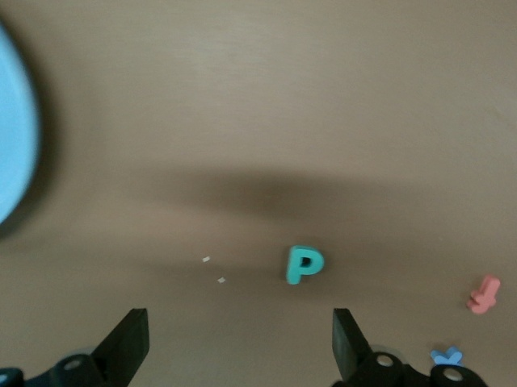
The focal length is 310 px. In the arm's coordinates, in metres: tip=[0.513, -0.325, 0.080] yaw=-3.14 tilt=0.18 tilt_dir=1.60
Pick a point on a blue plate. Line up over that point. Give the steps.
Blue plate: at (18, 110)
Where the gripper would land: (247, 245)
Error right in the image ≈ -0.148 m
Error up in the image ≈ 0.106 m
Image right, in the arm's axes = (cos(yaw), sin(yaw)) = (cos(-3.14), sin(-3.14)) = (-1.000, -0.002)
Image up, in the arm's axes = (-sin(yaw), cos(yaw)) = (0.002, -1.000)
Move = error right · image right + error up · image up = -0.148 · (-1.000, -0.002) + 0.106 · (0.002, -1.000) = (0.148, -0.106) m
Target = tip + move = (0.513, -0.325) + (0.148, -0.106) = (0.661, -0.431) m
Length of the move = √(0.148² + (-0.106)²) = 0.182 m
Lined up before the move (within 0.02 m)? 0.182 ≥ 0.02, so no
